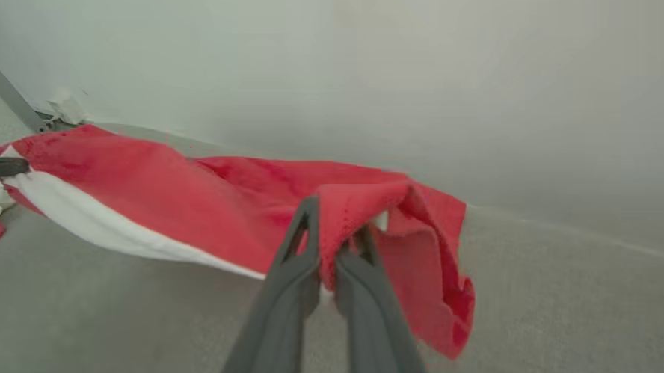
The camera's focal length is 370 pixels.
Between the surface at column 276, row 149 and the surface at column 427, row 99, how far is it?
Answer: 0.389 metres
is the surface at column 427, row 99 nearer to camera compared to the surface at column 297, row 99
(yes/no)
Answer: yes
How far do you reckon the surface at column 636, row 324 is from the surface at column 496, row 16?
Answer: 0.326 metres
